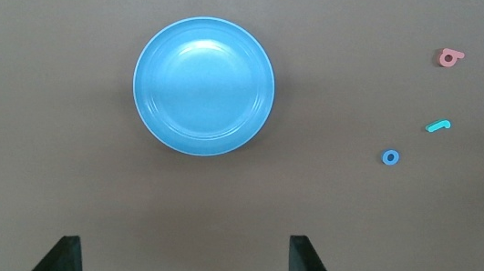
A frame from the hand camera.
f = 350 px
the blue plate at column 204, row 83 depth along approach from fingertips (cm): 36
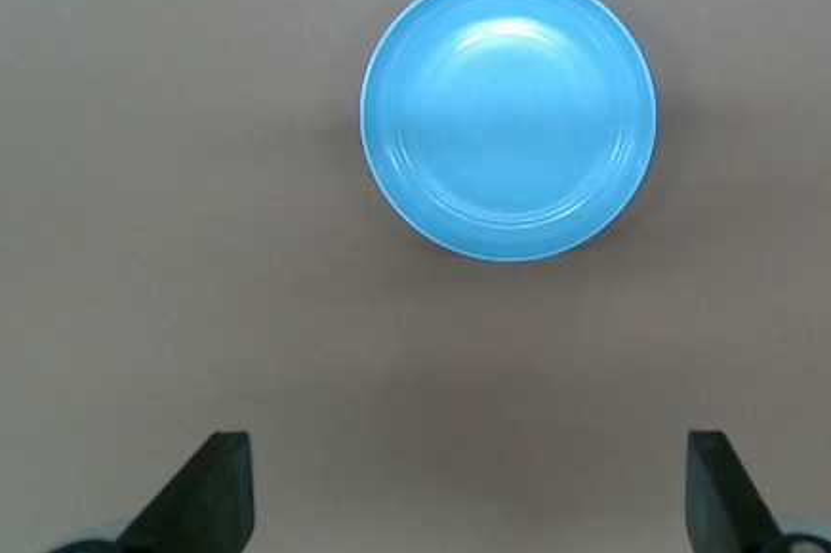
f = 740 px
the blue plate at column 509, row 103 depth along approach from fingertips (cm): 36
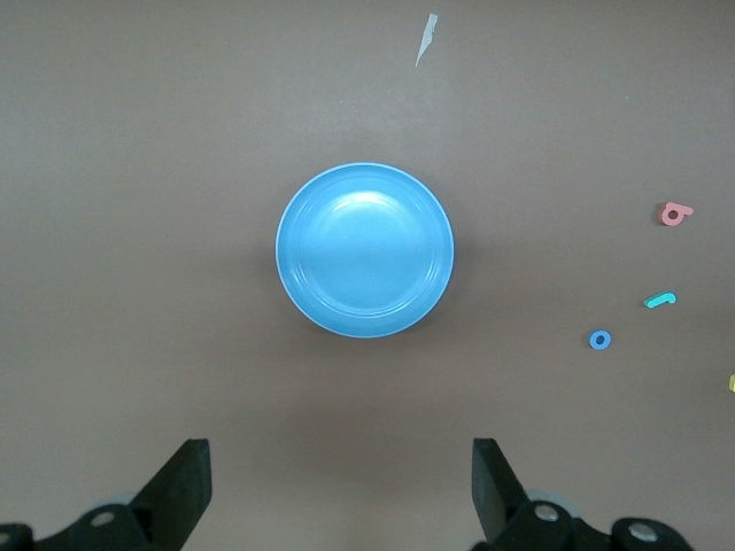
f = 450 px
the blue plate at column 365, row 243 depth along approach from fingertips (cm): 36
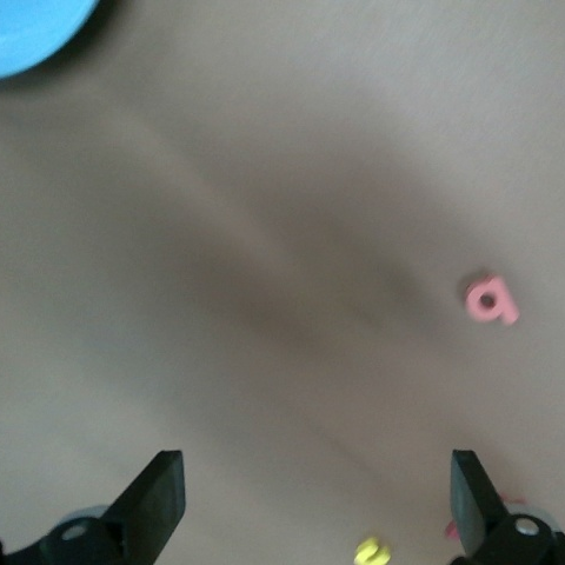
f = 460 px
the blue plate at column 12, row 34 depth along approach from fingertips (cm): 8
